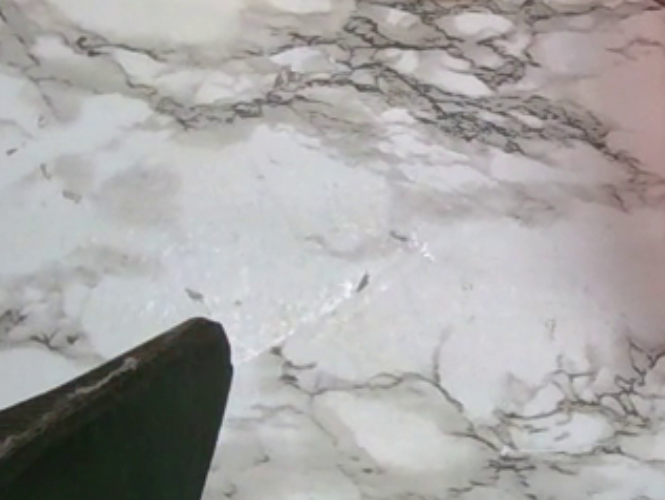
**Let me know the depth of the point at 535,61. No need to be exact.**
316 mm

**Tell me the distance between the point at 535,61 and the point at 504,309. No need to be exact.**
89 mm

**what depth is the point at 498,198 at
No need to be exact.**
309 mm

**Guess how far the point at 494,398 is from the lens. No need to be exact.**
298 mm

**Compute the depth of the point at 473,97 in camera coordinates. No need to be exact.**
317 mm

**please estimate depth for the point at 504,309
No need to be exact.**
303 mm

